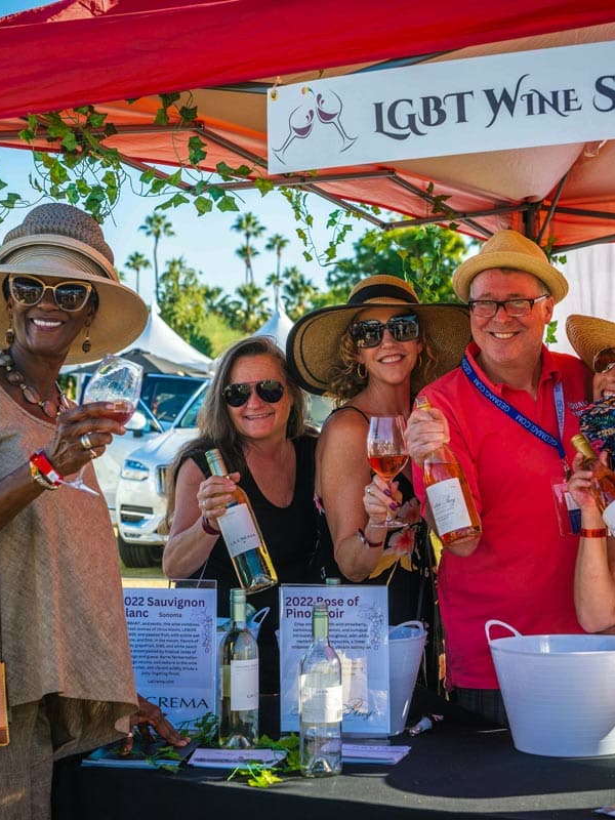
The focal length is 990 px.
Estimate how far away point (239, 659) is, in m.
2.100
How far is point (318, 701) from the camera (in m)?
1.976
